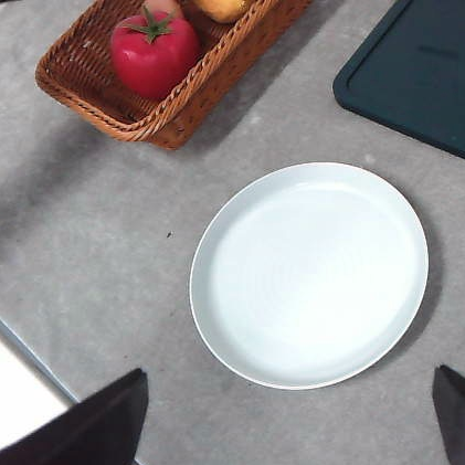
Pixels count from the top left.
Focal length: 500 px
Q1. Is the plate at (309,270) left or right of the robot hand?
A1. It's right for the plate at (309,270).

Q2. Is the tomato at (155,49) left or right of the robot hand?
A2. It's left for the tomato at (155,49).

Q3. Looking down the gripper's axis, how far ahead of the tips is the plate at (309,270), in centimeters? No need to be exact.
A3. Approx. 26 cm.

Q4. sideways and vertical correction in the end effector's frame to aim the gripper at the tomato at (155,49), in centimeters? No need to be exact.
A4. It's 12 cm left and 9 cm up in the gripper's frame.

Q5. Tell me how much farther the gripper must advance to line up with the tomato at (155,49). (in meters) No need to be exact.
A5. 0.39 m along the approach axis.

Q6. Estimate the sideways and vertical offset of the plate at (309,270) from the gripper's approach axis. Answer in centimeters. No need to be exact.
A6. To line the gripper up with the plate at (309,270) in its own frame, it should move 1 cm right and 7 cm down.

